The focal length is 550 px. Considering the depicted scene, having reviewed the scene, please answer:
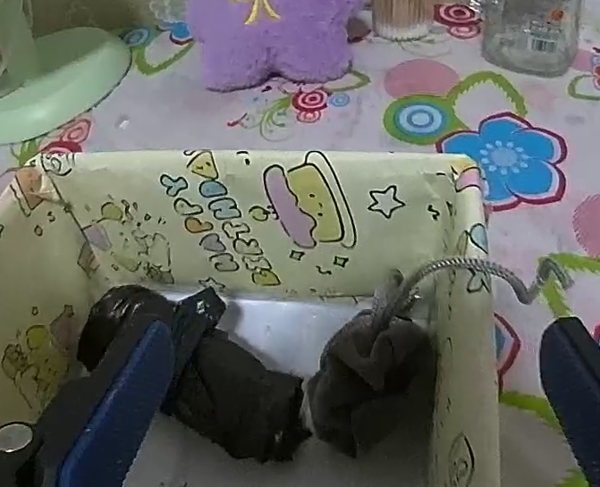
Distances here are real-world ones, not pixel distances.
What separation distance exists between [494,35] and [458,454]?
1.111ft

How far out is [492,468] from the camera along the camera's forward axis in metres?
0.120

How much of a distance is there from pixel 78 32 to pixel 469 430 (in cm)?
51.7

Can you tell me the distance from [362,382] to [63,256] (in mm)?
150

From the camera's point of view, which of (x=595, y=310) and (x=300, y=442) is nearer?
(x=300, y=442)

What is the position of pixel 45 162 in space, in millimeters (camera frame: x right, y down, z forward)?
(-115, -33, 227)

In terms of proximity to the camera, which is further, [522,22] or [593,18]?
[593,18]

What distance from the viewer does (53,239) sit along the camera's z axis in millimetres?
238

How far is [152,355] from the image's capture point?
0.109 m

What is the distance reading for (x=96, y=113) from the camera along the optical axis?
1.403 ft

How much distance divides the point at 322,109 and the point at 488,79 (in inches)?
5.05

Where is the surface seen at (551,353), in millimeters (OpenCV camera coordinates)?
(52, 24, 106)

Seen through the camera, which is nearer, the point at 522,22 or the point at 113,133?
the point at 522,22

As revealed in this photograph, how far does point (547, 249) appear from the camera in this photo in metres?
0.275

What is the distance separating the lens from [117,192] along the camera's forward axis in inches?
8.94

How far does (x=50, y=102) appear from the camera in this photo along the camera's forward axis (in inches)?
16.53

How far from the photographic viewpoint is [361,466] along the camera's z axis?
0.698 ft

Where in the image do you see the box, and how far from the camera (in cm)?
(453, 469), 13.2 cm
